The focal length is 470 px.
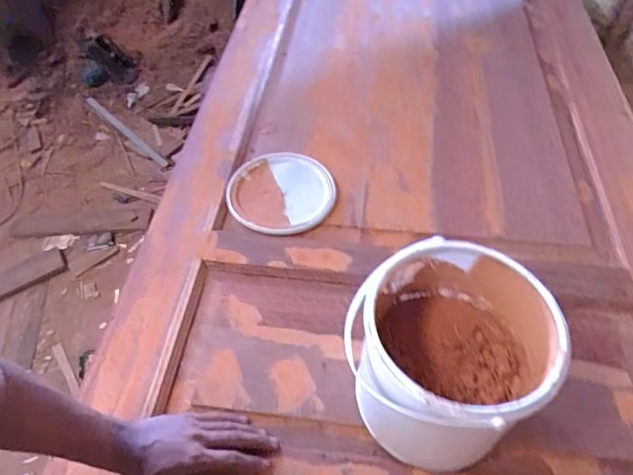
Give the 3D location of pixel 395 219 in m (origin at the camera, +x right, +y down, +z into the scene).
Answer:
(0.129, -0.029, 0.777)

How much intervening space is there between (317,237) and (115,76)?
2.306 meters

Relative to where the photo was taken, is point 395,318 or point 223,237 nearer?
point 395,318

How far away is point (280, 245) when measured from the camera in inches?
28.72

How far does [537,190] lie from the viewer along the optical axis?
2.691ft

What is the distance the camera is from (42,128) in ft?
7.727

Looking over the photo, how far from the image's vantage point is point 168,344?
633 mm

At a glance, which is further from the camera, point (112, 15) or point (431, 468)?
point (112, 15)

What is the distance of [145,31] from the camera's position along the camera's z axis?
2525mm

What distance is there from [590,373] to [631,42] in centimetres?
98.7

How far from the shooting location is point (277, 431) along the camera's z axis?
564 mm

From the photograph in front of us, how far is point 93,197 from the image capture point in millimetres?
2044

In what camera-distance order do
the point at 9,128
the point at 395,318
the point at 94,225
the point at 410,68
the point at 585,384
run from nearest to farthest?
the point at 395,318, the point at 585,384, the point at 410,68, the point at 94,225, the point at 9,128

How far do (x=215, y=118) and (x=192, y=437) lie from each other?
0.597 m

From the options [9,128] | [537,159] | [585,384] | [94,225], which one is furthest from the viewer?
[9,128]

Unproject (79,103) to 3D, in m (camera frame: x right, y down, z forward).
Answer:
(-1.217, -0.689, 2.401)

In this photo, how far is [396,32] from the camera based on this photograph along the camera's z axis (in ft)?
3.405

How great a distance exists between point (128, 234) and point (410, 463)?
5.188 feet

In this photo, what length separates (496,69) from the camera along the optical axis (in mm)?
1033

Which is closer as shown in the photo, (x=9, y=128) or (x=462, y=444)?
(x=462, y=444)

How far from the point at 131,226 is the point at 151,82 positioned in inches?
37.43

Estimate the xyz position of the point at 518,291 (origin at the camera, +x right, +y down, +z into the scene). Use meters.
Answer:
(0.300, 0.081, 0.713)

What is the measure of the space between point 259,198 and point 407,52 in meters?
0.488
